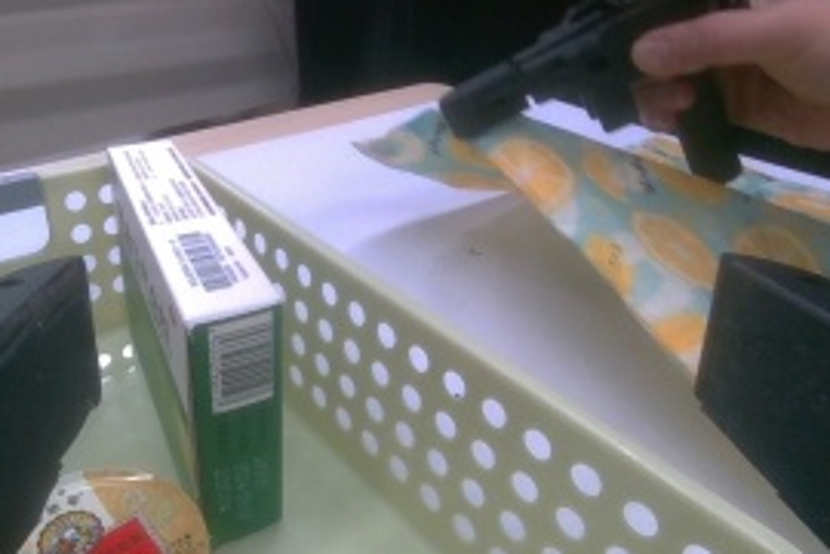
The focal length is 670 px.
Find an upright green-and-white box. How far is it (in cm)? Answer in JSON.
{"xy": [195, 318], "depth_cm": 18.0}
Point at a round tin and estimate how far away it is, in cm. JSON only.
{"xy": [102, 549], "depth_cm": 19.3}
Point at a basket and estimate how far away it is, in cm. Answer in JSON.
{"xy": [478, 438], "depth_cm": 19.6}
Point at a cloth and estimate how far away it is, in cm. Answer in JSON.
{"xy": [662, 207], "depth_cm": 34.6}
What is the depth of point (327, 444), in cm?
26.3
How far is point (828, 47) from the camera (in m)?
0.268
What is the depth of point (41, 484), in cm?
7.8
